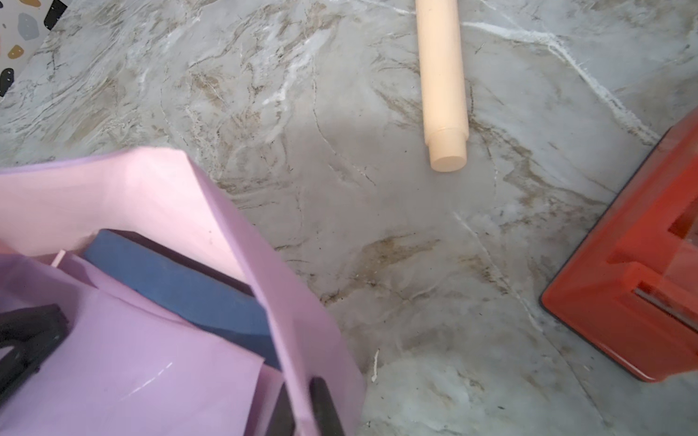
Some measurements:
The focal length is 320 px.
Input: Do you think pixel (574, 307) or the paper at pixel (133, 404) is closer to the camera? Answer in a sentence.
Output: The closer one is the paper at pixel (133, 404).
Input: What's the depth to pixel (598, 43)? Tell me briefly.
Output: 287 mm.
Input: the depth at pixel (86, 417)? Answer in a sentence.
Output: That's 99 mm.
